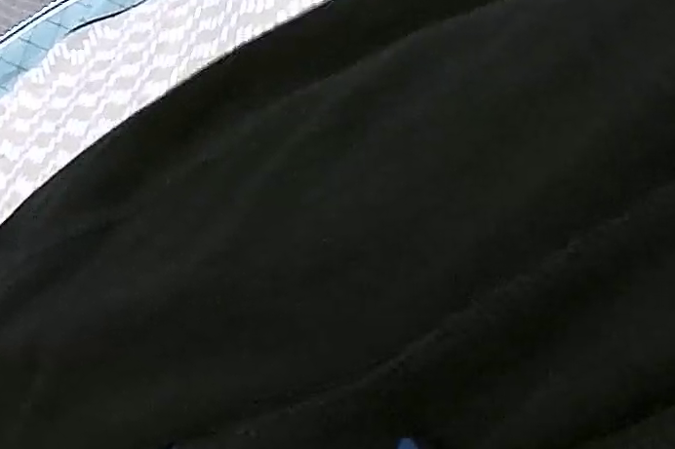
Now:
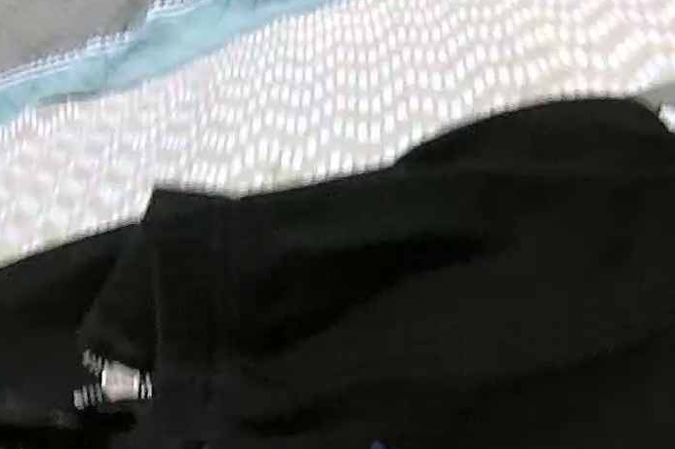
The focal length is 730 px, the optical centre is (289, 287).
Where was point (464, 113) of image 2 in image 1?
out of view
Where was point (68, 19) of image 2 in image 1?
out of view
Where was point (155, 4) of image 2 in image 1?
out of view
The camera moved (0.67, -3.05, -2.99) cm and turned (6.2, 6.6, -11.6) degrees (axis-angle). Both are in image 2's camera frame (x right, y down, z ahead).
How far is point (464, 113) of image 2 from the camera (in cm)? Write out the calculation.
In image 1: out of view, so can't triangulate
Depth ≈ 32.3 cm
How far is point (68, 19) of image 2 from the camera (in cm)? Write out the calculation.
In image 1: out of view, so can't triangulate
Depth ≈ 66.3 cm
